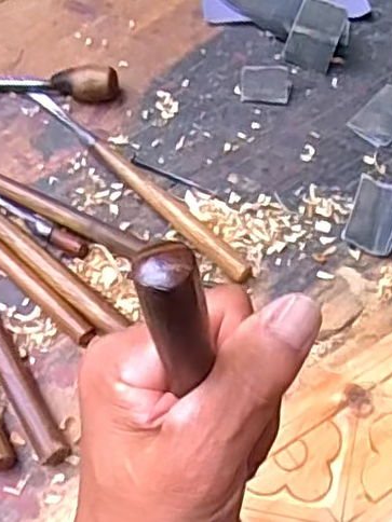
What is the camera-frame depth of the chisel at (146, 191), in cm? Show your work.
Opposite edges: (42, 94), (248, 279)
True size across the line of sight ≈ 20.8 cm
Apparent size = √((248 − 42)² + (279 − 94)²) = 277 px
Focal length ≈ 710 px
Depth = focal length × true size / apparent size = 710 × 20.8 / 277 = 53.3 cm
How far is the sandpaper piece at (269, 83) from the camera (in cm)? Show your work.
Opposite edges: (239, 84), (292, 84)
True size across the line of sight ≈ 4.4 cm
Apparent size = 292 − 239 = 53 px
Depth = focal length × true size / apparent size = 710 × 4.4 / 53 = 58.9 cm
